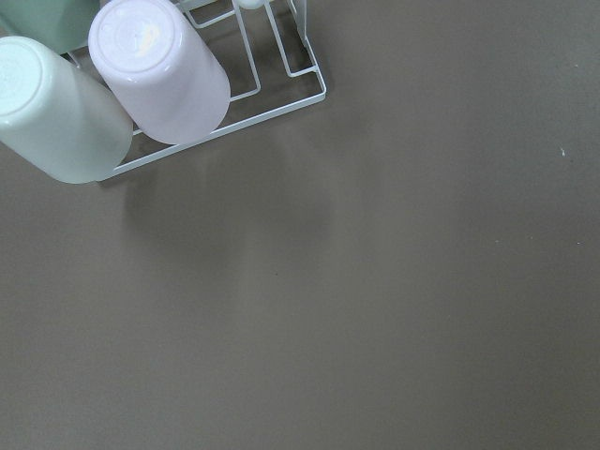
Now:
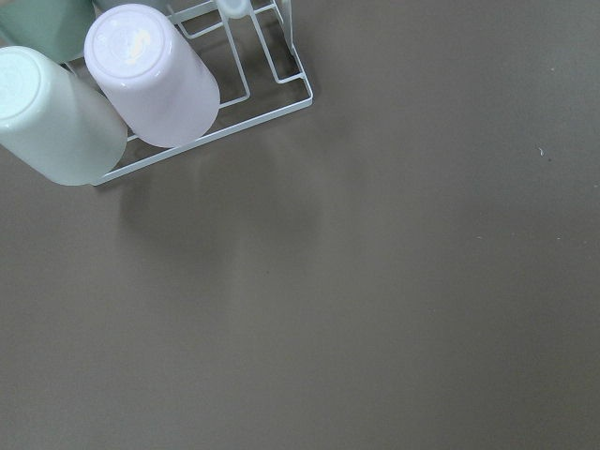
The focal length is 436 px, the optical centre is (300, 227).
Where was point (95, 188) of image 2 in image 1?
[99, 184]
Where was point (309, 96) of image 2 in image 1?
[322, 90]
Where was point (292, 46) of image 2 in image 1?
[305, 38]
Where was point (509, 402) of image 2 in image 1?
[524, 411]
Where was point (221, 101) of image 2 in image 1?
[231, 95]
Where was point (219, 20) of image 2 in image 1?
[231, 8]
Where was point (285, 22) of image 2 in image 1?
[298, 13]
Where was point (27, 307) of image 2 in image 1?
[29, 307]
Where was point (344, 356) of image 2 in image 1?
[355, 362]
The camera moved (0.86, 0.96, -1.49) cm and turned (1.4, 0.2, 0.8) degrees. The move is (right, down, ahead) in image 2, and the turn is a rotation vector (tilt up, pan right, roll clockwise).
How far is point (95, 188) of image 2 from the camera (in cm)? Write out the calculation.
In image 1: (99, 184)
Lens distortion: small
Without the rotation = (99, 184) rotated by (-1.4, -0.2, -0.8) degrees = (97, 197)
Shift in y = 197 - 188 = 9 px, too small to triangulate
Estimated depth ≈ 41.7 cm
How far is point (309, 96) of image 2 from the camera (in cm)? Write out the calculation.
In image 1: (322, 90)
Lens distortion: small
Without the rotation = (322, 90) rotated by (-1.4, -0.2, -0.8) degrees = (318, 101)
Shift in x = 318 - 309 = 9 px, too small to triangulate
Estimated depth ≈ 42.4 cm
